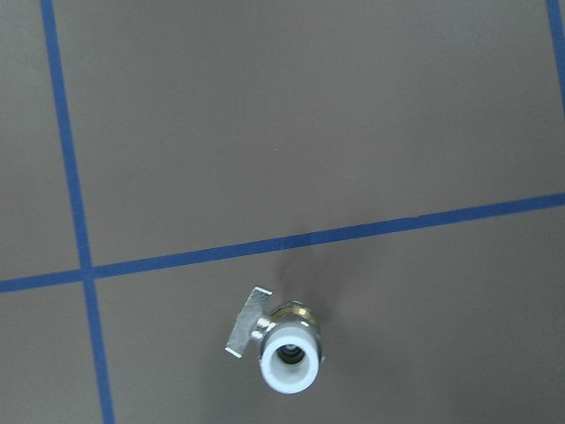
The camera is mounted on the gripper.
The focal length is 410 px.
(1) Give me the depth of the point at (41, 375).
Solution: 0.318 metres.
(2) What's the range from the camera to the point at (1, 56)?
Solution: 0.312 metres.
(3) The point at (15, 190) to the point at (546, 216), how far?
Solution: 0.405 metres.
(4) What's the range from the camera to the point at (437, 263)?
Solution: 0.311 metres.
